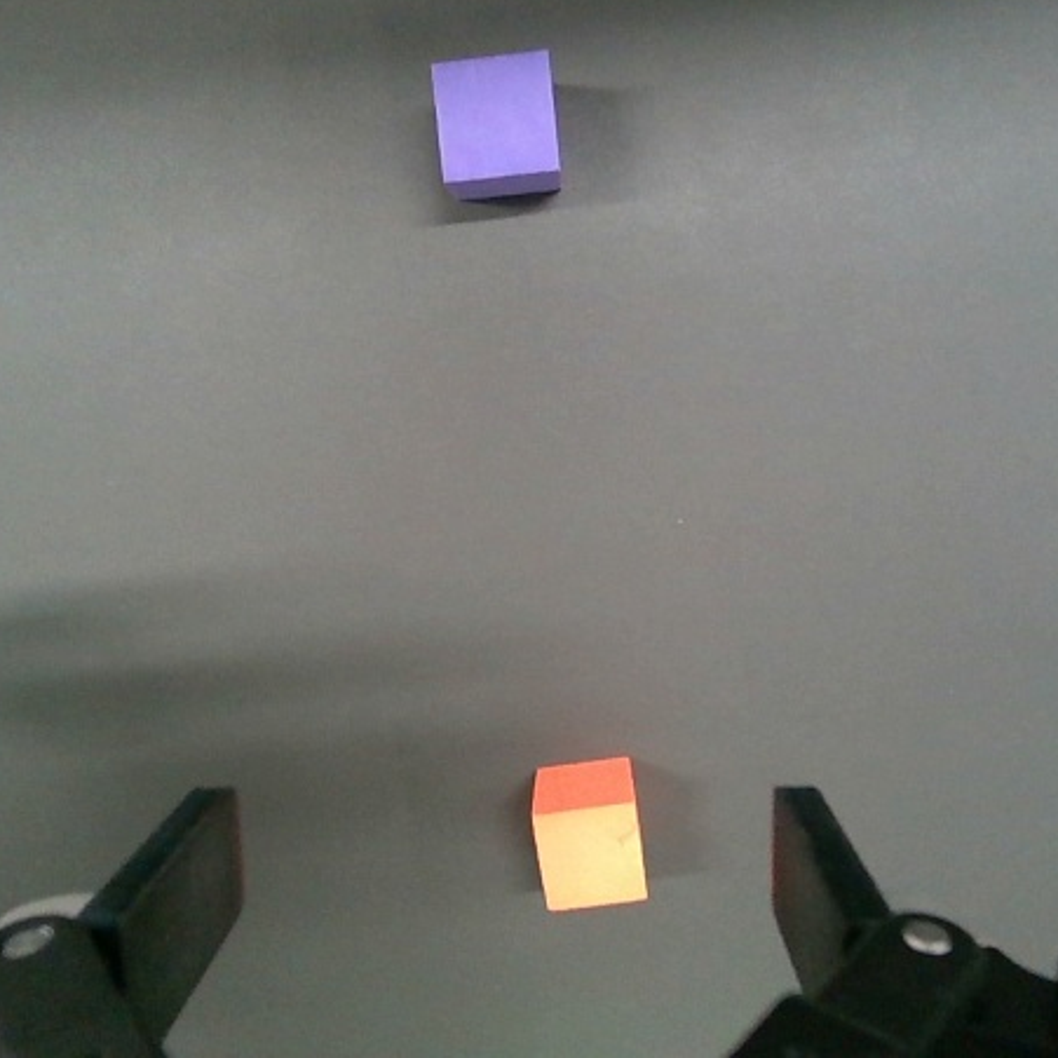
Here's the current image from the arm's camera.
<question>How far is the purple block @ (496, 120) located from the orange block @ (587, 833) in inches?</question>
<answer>15.9</answer>
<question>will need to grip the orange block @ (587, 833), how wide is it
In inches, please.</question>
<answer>2.6</answer>
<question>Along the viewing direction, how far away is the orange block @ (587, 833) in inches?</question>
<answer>21.0</answer>
